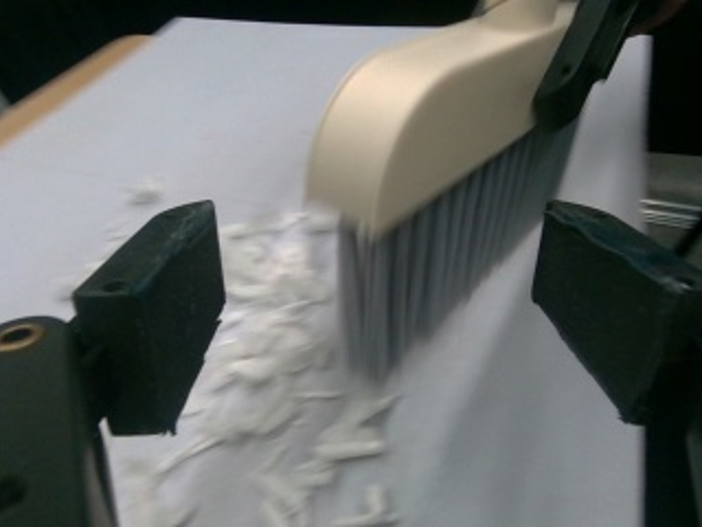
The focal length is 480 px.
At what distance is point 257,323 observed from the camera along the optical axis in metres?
0.247

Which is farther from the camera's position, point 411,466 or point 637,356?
point 411,466

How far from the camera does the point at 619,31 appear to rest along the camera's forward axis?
142 millimetres

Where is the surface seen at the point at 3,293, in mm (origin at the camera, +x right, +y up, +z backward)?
(-211, -18, -288)

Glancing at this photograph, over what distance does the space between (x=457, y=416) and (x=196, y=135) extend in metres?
0.303

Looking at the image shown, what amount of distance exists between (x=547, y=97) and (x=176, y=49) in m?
0.488

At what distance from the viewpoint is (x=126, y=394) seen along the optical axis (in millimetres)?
78

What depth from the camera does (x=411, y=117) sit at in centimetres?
11.0

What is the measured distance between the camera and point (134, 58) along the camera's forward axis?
51.6 cm

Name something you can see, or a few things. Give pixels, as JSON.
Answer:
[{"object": "bristles", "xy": [428, 264]}]

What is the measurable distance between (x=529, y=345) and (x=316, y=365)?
0.327ft

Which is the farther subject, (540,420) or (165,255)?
(540,420)

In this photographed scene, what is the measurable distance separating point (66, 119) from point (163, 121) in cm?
10.3

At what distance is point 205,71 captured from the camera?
1.535 ft

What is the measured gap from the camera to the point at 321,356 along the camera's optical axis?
0.229m

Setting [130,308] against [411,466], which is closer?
[130,308]

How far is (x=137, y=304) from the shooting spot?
0.073 meters

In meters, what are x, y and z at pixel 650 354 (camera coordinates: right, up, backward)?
(0.048, -0.015, -0.076)
